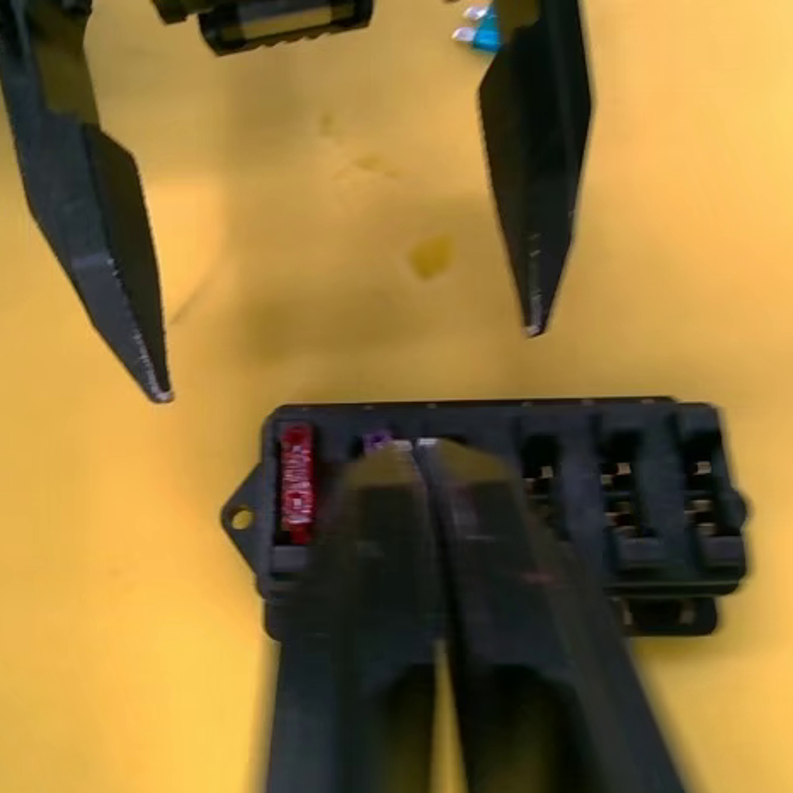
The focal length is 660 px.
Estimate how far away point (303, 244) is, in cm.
17.2
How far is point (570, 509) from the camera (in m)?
0.121
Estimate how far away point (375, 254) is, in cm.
17.0
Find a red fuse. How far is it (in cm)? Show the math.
Position in the image: (298, 492)
Edges: (297, 424), (297, 543)
Size in pixels = 543 − 424 = 119 px
True size ≈ 2.3 cm
Distance = focal length × true size ÷ size in pixels = 660 × 2.3 ÷ 119 = 12.8 cm
